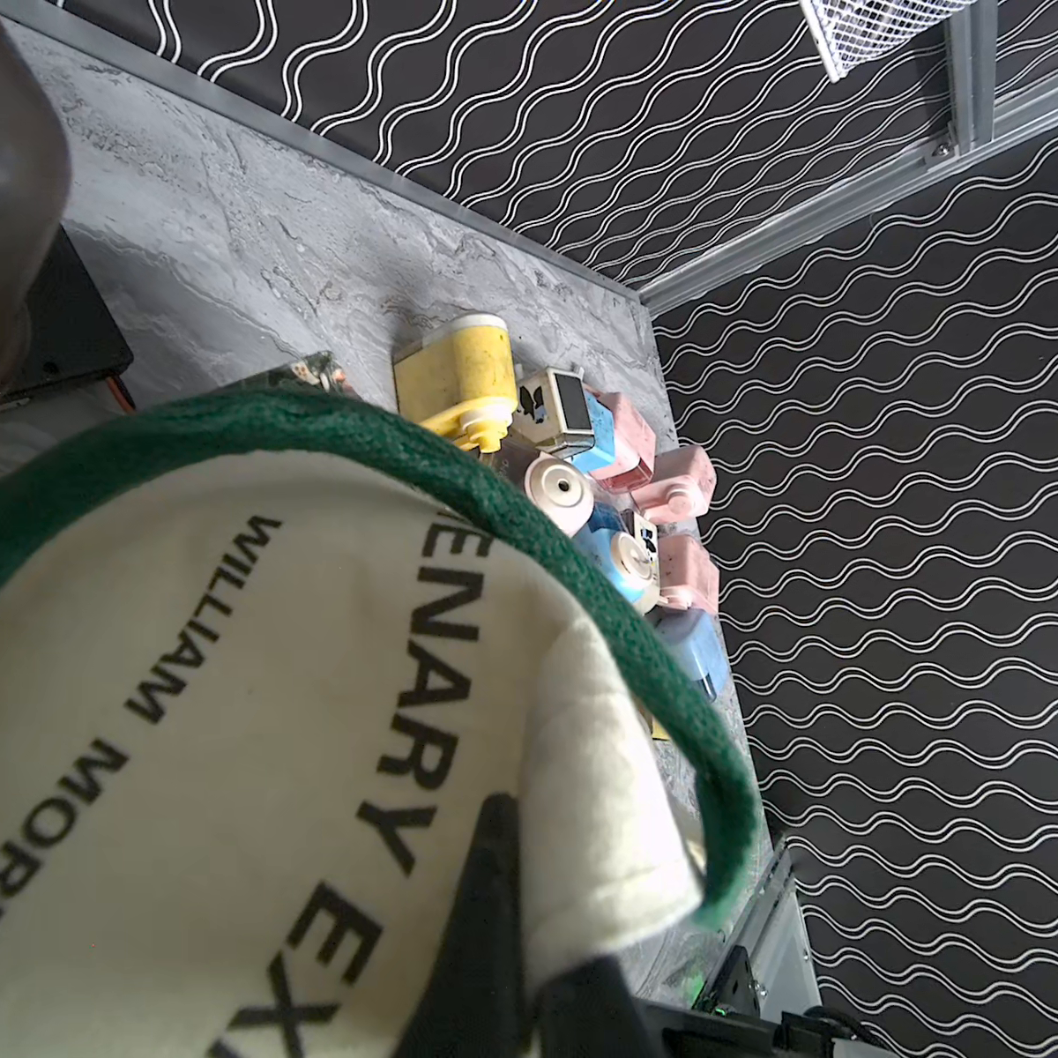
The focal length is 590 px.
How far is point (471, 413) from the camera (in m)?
0.399
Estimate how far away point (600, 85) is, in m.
0.484
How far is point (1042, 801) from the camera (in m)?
0.647
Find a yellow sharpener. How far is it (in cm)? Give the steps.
Pixel: (456, 391)
Edges: (396, 394), (514, 379)
Size in the image = √((514 - 396)² + (394 - 379)²) = 119 px
Actual size ≈ 8.7 cm
Distance from the camera = focal length · actual size / size in the image = 590 · 8.7 / 119 = 43.1 cm
